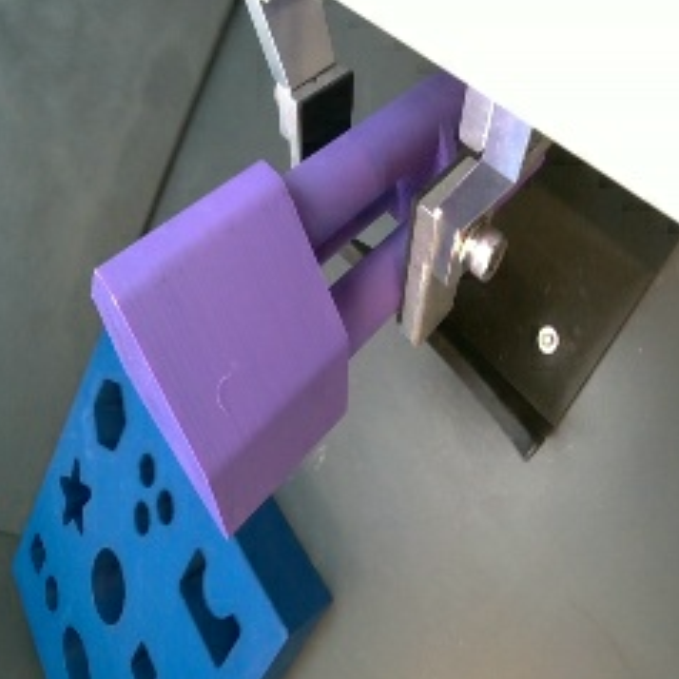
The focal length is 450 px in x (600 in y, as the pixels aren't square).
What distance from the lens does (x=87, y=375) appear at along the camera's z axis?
35.9 centimetres

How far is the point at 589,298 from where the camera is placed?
21.7cm

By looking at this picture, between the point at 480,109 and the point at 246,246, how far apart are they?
62mm

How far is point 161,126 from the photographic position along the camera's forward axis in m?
0.371

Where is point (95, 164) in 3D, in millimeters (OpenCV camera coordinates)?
(-204, -110, 372)

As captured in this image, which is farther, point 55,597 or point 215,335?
point 55,597

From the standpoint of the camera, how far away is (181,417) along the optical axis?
0.095 m

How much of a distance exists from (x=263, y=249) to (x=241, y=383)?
0.081 ft

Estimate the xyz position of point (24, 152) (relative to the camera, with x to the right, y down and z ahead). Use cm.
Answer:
(-25.5, -11.4, 36.1)

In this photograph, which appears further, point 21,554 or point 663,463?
point 21,554

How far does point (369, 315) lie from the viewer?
137mm

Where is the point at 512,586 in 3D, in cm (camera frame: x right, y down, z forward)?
(9.2, 9.9, 23.6)

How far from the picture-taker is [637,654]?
0.676 feet

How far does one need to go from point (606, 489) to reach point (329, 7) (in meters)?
0.284

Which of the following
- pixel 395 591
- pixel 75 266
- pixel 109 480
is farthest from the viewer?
pixel 75 266

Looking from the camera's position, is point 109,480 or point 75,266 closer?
point 109,480

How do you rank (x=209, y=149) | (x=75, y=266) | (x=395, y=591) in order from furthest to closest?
(x=75, y=266) > (x=209, y=149) > (x=395, y=591)

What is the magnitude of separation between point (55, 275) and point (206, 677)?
290mm

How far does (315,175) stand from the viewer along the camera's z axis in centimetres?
12.3

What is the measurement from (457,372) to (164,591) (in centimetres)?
23.3

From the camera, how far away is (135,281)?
9.4 centimetres

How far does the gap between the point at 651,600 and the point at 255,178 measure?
0.226 m

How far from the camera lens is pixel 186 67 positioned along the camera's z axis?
0.360 metres
